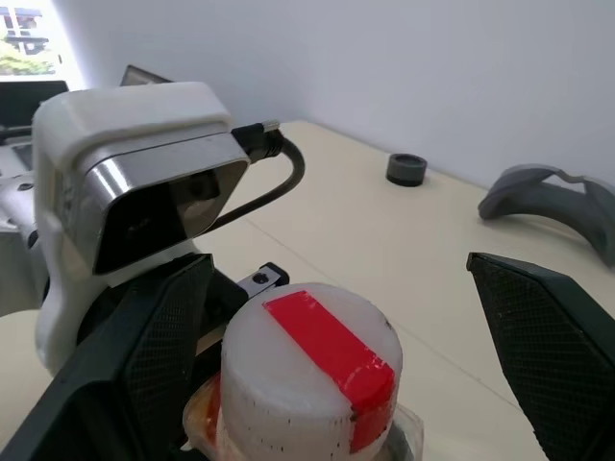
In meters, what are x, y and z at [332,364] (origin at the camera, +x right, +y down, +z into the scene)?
(0.006, 0.029, 0.083)

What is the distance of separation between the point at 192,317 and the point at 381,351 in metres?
0.044

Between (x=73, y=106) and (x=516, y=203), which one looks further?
(x=516, y=203)

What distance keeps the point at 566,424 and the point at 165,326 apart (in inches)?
2.89

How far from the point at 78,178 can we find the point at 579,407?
0.348ft

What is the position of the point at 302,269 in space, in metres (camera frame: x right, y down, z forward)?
(-0.002, 0.041, 0.404)

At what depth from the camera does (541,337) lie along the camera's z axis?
72 mm

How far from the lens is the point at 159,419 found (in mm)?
68

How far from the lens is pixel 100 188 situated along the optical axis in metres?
0.082

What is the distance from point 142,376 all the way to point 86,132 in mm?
54

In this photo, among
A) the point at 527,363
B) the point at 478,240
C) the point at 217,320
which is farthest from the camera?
the point at 478,240

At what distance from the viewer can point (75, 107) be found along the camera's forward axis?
84 millimetres

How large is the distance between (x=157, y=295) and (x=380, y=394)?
1.94 inches

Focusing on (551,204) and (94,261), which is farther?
(551,204)

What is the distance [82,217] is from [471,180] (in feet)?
2.119

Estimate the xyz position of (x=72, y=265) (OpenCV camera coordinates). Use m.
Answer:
(-0.066, 0.010, 0.107)

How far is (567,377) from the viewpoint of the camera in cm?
6.5

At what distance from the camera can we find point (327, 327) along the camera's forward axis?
90 millimetres

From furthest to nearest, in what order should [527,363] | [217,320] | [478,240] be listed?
1. [478,240]
2. [217,320]
3. [527,363]

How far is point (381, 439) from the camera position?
0.286 feet

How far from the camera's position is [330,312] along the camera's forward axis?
94 millimetres

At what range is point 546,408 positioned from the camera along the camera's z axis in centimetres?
7.1
